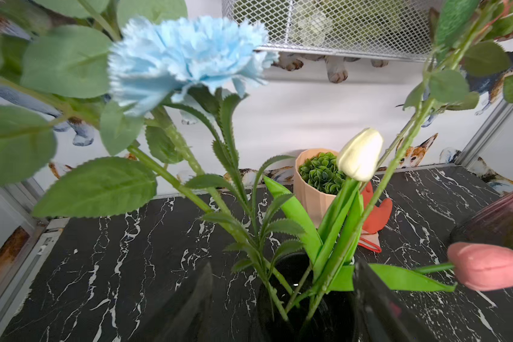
1. How far to go forward till I'm level with the green stem located at <442, 267>, in centimetres? Round it.
Approximately 5 cm
2. What is the fingertip distance to the frilly blue flower located at <182, 53>, in centimetres? Round it.
Approximately 10 cm
3. Does the end effector need a leftward or rightward shift to align with the green stem located at <442, 267>?
Right
